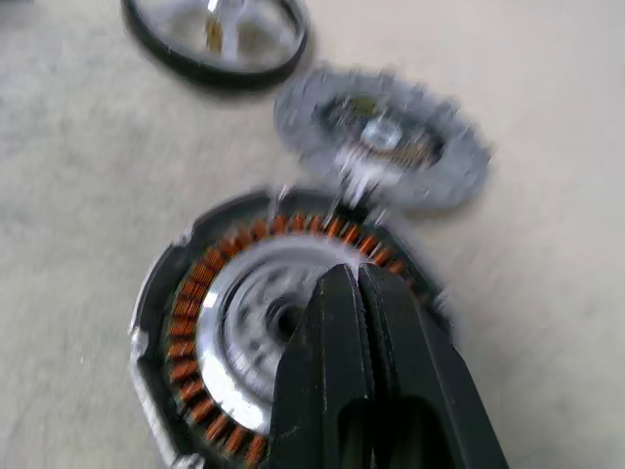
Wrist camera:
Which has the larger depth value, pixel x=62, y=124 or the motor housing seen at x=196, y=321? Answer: Pixel x=62, y=124
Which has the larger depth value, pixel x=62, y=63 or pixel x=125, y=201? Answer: Pixel x=62, y=63
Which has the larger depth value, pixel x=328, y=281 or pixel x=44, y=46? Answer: Pixel x=44, y=46
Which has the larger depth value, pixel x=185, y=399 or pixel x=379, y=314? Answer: Pixel x=185, y=399
